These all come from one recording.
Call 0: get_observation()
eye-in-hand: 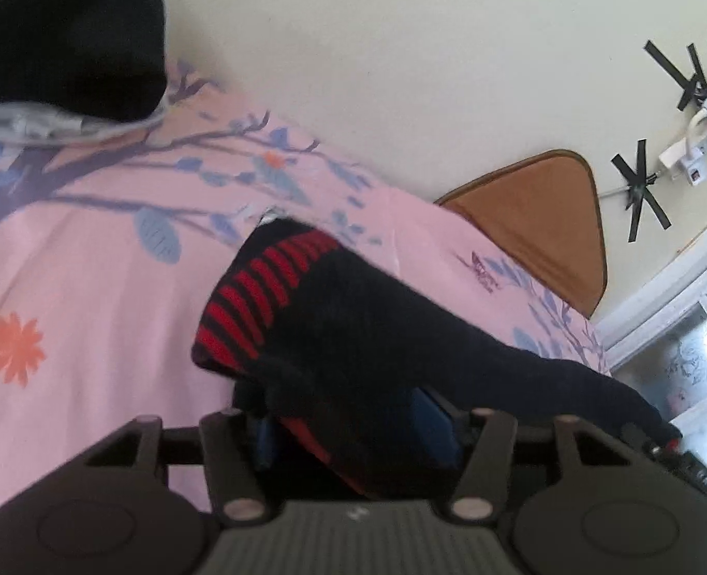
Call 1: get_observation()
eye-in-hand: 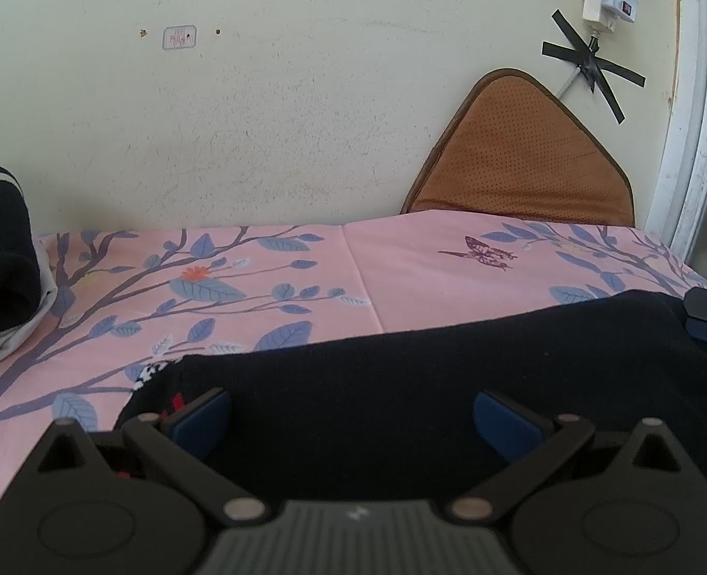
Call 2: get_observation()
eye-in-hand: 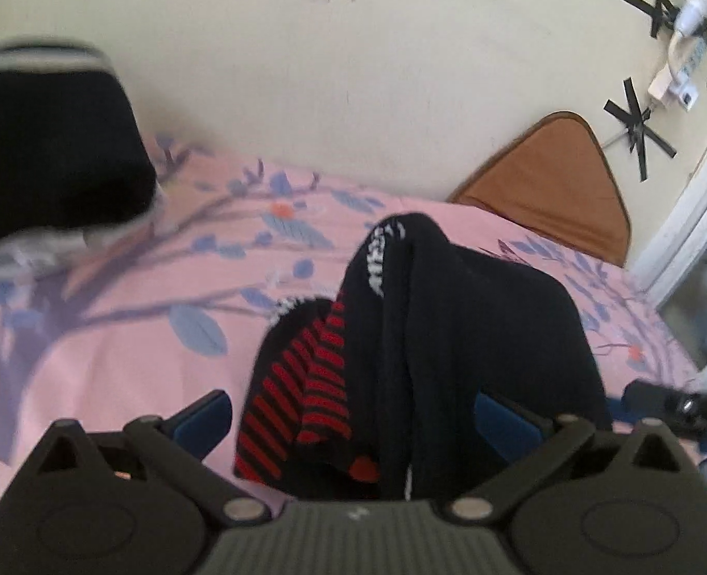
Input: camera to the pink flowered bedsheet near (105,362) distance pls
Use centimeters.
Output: 17.1
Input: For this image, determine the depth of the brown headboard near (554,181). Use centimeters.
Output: 50.2
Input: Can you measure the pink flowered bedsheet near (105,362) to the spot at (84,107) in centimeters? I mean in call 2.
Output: 17.8
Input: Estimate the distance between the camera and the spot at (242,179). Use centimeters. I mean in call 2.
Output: 38.5
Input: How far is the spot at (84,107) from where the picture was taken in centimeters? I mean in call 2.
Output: 20.2
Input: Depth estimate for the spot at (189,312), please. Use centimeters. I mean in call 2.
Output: 22.1
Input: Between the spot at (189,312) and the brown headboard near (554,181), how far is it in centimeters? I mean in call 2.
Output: 51.5
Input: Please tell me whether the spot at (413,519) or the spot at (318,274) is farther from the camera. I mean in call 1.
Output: spot at (318,274)
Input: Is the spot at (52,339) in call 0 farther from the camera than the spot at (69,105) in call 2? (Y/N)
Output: N.
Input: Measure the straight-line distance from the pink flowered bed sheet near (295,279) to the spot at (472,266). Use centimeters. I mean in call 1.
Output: 16.0
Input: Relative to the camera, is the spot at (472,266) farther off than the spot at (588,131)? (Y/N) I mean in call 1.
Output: N.
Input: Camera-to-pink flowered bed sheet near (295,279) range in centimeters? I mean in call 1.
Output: 32.4
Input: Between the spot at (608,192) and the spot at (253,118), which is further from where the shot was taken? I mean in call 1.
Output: spot at (608,192)
